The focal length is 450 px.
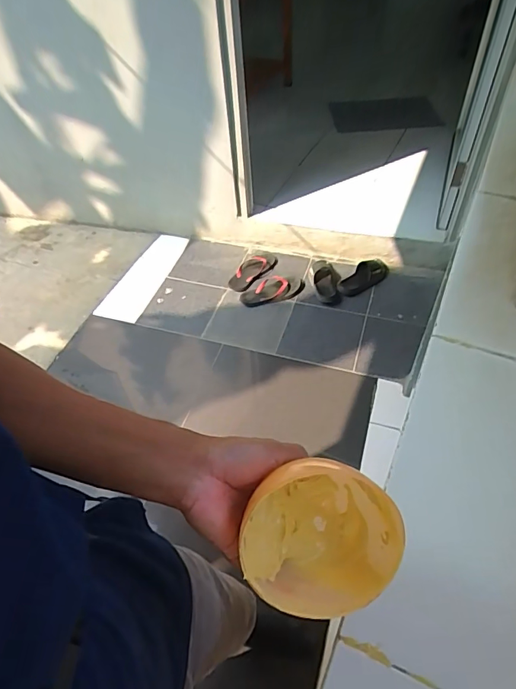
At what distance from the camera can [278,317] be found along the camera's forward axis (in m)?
1.806

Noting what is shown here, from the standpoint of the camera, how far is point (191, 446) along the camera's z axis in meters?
0.345

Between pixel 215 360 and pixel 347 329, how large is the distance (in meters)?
0.539

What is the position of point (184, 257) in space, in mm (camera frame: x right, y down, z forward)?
(-338, -401, 2087)

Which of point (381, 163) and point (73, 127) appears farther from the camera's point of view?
point (381, 163)

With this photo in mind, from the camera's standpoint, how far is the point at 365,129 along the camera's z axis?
2387mm

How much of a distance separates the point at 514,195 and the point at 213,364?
123.3 cm

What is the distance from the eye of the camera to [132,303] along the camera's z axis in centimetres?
200.0

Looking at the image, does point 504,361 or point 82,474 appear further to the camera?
point 504,361

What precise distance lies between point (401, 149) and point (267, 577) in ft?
7.721

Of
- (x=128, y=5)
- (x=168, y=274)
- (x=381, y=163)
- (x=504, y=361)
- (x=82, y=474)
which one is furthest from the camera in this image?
(x=381, y=163)

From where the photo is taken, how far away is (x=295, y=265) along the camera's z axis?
2.012 meters

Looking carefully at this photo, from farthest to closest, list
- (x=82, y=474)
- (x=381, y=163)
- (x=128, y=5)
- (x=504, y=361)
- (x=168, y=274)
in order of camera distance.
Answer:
1. (x=381, y=163)
2. (x=168, y=274)
3. (x=128, y=5)
4. (x=504, y=361)
5. (x=82, y=474)

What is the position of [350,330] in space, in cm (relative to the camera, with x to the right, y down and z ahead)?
(36.0, -5.4, 176.5)

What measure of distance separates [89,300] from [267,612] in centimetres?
146.3

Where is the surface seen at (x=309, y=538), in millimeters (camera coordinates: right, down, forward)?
(45, 169, 394)

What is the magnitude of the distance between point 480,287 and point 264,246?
151.8cm

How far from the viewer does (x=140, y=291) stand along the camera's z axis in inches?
80.75

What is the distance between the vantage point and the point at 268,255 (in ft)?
6.787

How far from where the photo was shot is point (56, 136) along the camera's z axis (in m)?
2.097

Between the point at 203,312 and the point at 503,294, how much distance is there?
1.346 meters

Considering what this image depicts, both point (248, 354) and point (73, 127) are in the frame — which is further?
point (73, 127)

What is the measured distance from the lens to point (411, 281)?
1.844 m
